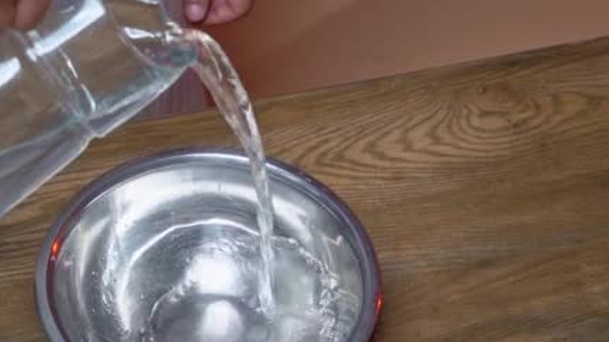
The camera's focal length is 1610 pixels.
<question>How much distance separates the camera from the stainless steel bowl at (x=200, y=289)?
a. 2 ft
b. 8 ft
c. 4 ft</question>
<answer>c</answer>
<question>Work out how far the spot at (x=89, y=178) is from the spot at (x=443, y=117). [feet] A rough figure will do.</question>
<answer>1 ft</answer>
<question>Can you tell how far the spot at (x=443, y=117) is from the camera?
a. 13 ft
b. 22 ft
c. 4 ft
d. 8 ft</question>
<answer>c</answer>
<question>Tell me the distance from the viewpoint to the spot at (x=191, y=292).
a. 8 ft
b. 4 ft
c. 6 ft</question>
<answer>b</answer>
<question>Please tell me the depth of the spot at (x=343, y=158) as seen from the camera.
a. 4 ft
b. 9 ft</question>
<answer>a</answer>
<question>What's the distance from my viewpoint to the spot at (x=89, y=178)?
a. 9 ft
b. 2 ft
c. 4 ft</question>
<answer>c</answer>
